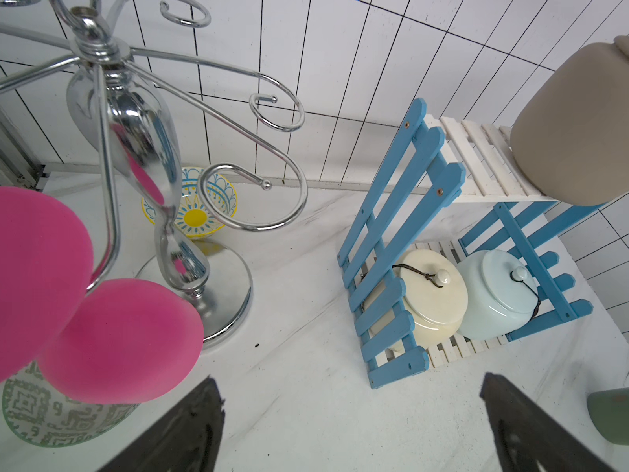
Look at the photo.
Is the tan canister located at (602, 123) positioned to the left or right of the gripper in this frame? right
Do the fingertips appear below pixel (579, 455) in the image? no
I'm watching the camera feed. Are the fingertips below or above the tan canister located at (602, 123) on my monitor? below
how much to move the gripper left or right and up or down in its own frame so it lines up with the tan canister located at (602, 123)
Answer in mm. 195 mm right; 70 mm up
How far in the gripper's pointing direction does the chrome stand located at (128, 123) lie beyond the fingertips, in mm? about 101 mm
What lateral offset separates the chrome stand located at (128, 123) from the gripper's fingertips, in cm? 12.6 cm left
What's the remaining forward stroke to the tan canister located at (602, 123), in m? about 0.155 m
